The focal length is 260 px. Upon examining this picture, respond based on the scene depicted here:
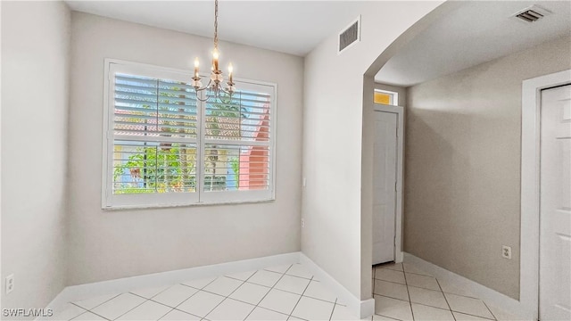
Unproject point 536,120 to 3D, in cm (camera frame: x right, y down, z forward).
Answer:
(228, -36, 232)

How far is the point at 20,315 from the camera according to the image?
1.78 m

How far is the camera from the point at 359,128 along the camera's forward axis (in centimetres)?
231

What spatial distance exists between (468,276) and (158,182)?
3499mm

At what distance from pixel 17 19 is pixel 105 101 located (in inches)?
35.1

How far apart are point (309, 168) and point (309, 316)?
161 cm

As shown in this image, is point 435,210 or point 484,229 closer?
point 484,229

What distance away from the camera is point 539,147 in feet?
7.63

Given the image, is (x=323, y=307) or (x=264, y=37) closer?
(x=323, y=307)

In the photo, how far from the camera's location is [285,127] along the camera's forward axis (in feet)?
10.8

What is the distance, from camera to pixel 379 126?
134 inches

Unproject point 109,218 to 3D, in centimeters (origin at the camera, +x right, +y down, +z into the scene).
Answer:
(-175, 58, 253)

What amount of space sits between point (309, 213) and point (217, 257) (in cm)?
121

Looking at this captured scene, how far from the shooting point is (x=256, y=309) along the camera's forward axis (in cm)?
229

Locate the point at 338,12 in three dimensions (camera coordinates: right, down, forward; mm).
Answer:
(488, -1356, 2346)

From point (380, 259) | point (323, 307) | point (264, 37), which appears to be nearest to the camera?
point (323, 307)

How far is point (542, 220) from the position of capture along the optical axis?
231 centimetres

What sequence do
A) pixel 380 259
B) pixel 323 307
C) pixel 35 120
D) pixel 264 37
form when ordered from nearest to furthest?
pixel 35 120, pixel 323 307, pixel 264 37, pixel 380 259

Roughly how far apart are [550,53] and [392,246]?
8.60 feet

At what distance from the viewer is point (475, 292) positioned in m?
2.69

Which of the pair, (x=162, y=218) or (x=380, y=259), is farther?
(x=380, y=259)

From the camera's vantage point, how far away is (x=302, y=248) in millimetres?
3355

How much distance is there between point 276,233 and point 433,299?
1810 millimetres
